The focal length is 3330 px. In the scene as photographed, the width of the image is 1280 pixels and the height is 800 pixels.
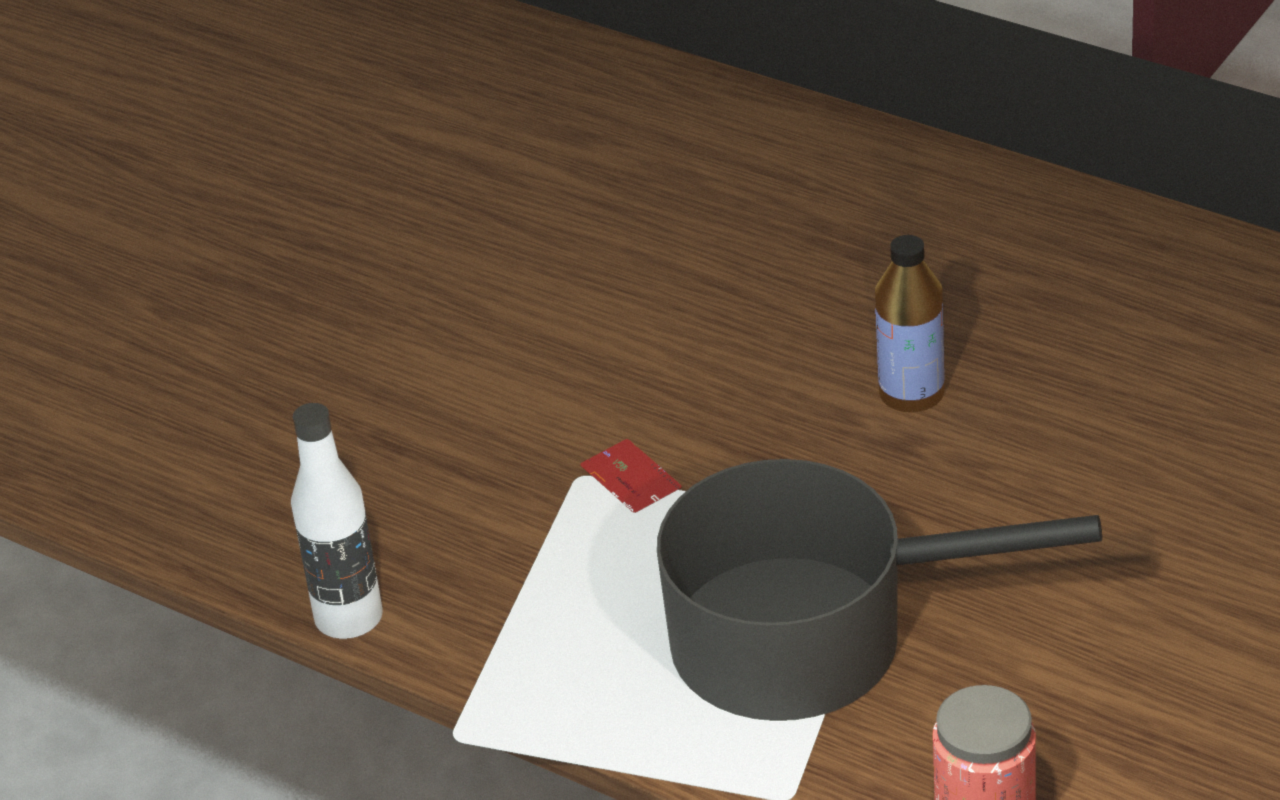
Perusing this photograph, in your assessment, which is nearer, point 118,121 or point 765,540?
point 765,540

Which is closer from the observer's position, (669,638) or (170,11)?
(669,638)

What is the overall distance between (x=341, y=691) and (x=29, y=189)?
75.8 centimetres

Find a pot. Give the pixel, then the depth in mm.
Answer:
(800,570), 2887 mm

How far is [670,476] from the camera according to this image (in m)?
3.00

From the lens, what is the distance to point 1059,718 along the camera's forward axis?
8.987 ft

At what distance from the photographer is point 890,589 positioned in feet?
8.99

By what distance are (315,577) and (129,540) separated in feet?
0.79

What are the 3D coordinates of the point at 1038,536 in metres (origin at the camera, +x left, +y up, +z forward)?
(-0.325, -0.111, 2.711)

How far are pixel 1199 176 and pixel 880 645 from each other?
702mm

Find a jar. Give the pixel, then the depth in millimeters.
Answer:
(984,746), 2567 millimeters

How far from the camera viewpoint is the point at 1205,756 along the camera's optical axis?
2695mm

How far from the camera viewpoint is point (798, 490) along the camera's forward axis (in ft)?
9.34

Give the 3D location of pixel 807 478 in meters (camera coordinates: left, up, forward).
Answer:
(-0.143, -0.067, 2.837)

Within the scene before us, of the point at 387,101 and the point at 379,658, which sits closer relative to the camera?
the point at 379,658

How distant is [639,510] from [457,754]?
868 millimetres

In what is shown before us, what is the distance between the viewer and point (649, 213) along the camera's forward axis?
10.809ft

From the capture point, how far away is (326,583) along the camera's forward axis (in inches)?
111.54

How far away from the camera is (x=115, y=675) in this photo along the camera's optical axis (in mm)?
3892
